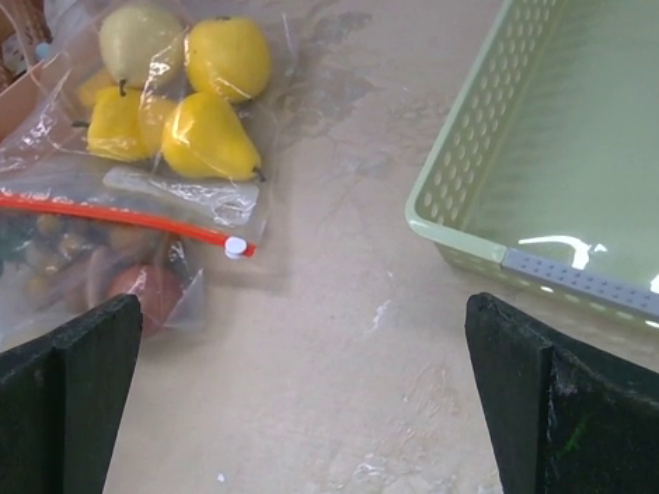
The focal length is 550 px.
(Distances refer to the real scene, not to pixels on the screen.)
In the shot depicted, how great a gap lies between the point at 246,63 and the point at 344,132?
0.105 metres

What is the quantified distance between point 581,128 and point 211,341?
0.321 metres

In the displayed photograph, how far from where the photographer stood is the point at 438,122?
0.446 metres

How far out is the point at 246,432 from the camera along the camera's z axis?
1.301ft

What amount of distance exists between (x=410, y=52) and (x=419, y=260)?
7.84 inches

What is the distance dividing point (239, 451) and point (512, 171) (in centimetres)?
28.1

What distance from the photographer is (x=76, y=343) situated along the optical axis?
4.22 inches

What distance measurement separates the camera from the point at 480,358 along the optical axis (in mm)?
141

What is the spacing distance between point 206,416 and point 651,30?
1.432 ft

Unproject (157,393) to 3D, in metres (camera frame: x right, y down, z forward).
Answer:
(-0.139, 0.118, 0.437)

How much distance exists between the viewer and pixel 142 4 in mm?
498

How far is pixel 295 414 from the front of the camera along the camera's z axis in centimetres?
38.9

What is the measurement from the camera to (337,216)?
44.4 cm

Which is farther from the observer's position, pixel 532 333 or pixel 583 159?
pixel 583 159

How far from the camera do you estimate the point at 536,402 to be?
10.7 cm

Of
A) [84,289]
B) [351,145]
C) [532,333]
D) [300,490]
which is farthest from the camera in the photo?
[351,145]

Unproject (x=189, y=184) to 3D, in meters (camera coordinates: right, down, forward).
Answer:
(-0.123, -0.055, 0.478)

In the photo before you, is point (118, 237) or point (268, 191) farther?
point (268, 191)

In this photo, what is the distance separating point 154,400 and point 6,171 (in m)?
0.233

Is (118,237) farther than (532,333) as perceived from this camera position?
Yes

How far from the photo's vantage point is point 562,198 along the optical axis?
0.382 m

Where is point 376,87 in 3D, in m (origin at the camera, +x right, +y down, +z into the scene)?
(0.041, -0.139, 0.484)

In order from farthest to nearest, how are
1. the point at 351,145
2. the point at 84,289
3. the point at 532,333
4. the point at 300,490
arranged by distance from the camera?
the point at 351,145
the point at 84,289
the point at 300,490
the point at 532,333
